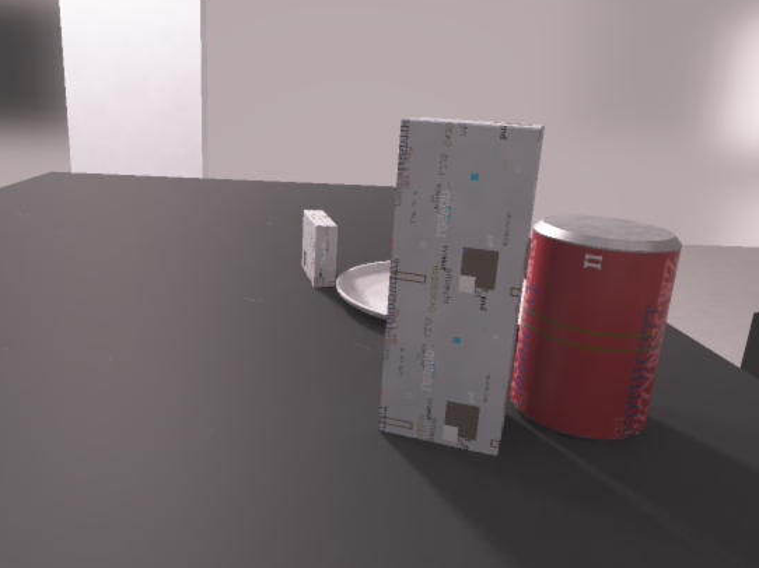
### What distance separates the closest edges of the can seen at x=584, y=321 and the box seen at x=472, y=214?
0.5 centimetres

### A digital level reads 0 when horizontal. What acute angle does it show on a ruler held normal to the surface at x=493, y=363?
0°

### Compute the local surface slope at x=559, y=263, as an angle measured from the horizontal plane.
90°

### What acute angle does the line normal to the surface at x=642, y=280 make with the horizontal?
0°

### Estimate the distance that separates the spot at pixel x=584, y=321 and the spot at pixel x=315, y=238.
28.6 centimetres

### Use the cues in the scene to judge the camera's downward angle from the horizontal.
17°

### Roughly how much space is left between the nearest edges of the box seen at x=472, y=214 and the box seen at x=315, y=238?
20.7 centimetres

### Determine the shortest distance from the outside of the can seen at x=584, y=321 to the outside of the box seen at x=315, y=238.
22.3 centimetres

